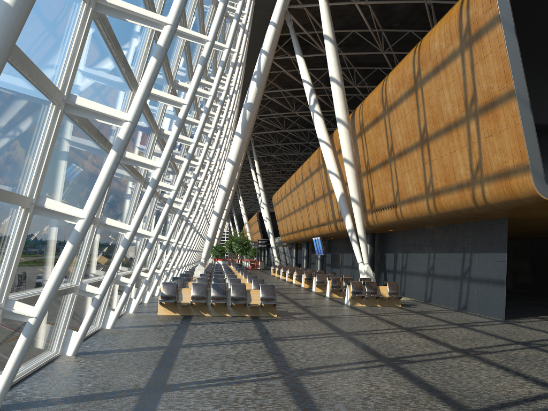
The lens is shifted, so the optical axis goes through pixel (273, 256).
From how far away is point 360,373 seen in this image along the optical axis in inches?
273

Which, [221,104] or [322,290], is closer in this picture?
[221,104]

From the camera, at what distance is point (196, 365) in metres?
7.11

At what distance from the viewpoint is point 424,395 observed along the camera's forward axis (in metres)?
5.91

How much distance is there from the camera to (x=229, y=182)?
1988 cm

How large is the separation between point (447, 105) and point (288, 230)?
102 feet

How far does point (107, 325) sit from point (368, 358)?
5.67 m

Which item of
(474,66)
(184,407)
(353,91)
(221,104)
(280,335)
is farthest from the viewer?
(353,91)

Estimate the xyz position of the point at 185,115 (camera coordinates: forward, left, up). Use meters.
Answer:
(7.70, 1.45, 2.30)

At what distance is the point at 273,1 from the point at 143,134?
17.2 meters

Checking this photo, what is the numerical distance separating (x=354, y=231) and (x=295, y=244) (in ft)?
85.5

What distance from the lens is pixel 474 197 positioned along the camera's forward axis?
40.7ft

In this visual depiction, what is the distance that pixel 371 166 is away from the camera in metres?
19.3

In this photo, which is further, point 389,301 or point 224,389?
point 389,301

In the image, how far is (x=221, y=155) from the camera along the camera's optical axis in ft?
69.4

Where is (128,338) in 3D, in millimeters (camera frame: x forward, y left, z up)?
(9161, 2832, -1587)

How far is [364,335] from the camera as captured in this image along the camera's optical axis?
34.2ft

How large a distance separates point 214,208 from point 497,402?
15833 millimetres

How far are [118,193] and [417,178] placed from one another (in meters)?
10.2

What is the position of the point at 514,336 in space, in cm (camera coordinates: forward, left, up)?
(1084, -552, -184)

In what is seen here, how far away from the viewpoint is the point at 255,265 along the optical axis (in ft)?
185

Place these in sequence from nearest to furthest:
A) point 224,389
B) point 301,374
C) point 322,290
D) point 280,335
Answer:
1. point 224,389
2. point 301,374
3. point 280,335
4. point 322,290

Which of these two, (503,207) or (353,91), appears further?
(353,91)
